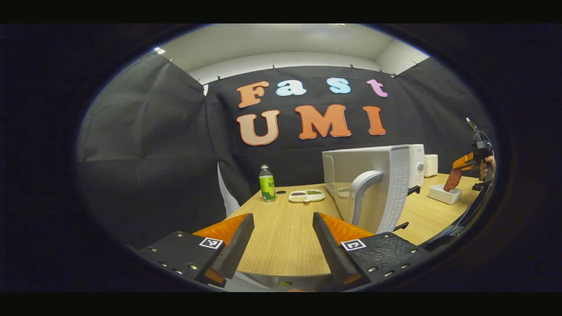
Depth of the surface at (333, 195) from the viewer? (Unit: meters) Answer in JSON.
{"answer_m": 0.501}
Is distance camera to the surface at (172, 152) smaller than 0.3m? Answer in JSON.
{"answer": false}
Which is at less depth: the green bottle seen at (266, 183) or the surface at (261, 234)? Answer in JSON.
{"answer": "surface at (261, 234)"}
